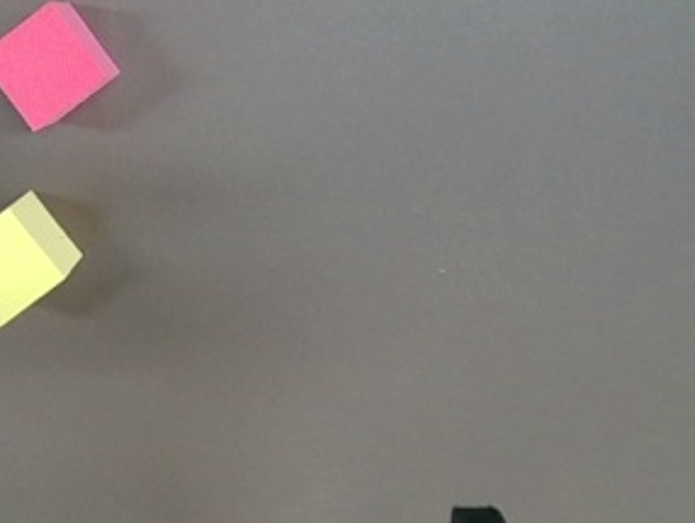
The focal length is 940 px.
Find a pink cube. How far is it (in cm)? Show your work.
Position in the image: (49, 64)
Edge pixels: (8, 95), (91, 32)
Apparent size = sqrt((91 - 8)^2 + (95 - 32)^2) = 104 px
True size ≈ 6.7 cm
Depth = focal length * true size / apparent size = 940 * 6.7 / 104 = 60.6 cm
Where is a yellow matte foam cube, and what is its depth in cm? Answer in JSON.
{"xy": [18, 259], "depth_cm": 61.8}
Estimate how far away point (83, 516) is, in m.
0.717
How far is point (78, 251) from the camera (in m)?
0.679
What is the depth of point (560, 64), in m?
0.645
